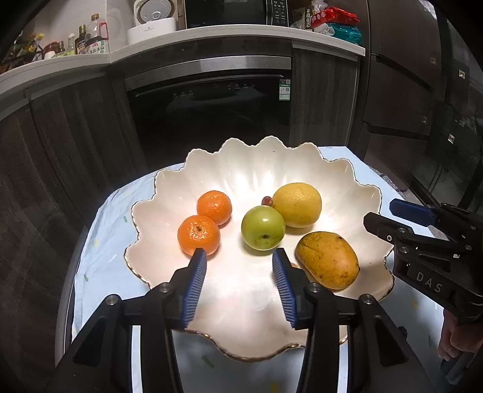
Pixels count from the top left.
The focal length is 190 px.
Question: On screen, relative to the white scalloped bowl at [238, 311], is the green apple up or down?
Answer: Up

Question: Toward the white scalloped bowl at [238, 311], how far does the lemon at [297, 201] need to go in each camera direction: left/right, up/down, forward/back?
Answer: 64 mm to the left, 103 mm down, 45 mm back

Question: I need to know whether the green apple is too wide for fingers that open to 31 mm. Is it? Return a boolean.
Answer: True

